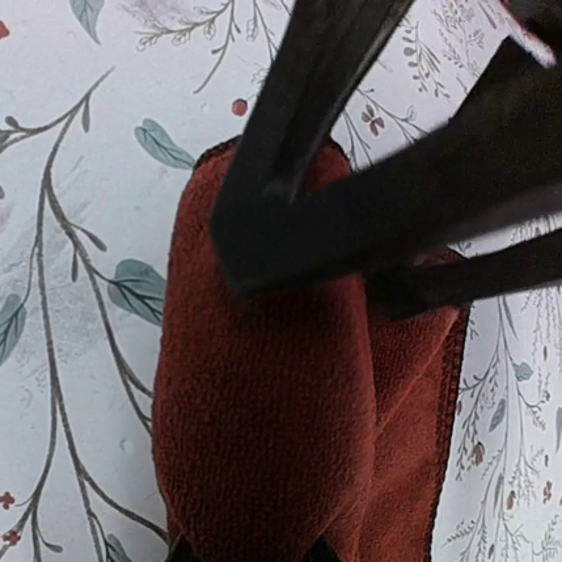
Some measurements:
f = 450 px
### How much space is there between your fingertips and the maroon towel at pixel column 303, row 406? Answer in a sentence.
Right now, the maroon towel at pixel column 303, row 406 is 4.1 centimeters from the gripper tips.

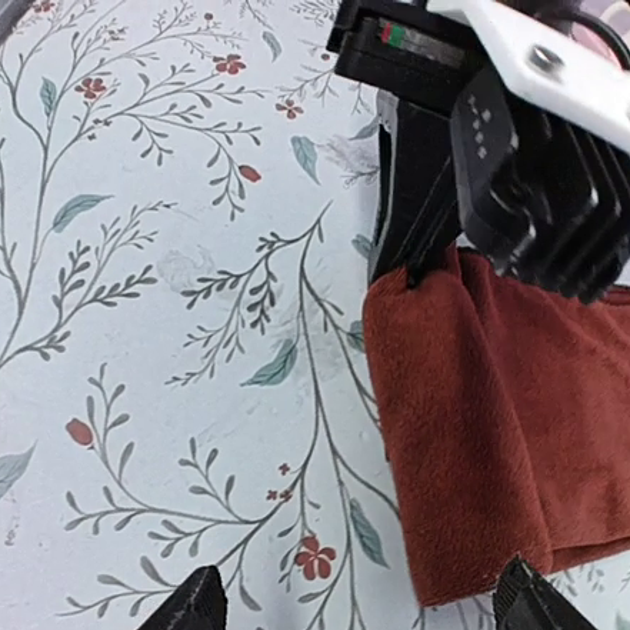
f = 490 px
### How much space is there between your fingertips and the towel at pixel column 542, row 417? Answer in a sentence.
Right now, the towel at pixel column 542, row 417 is 13.8 centimeters from the gripper tips.

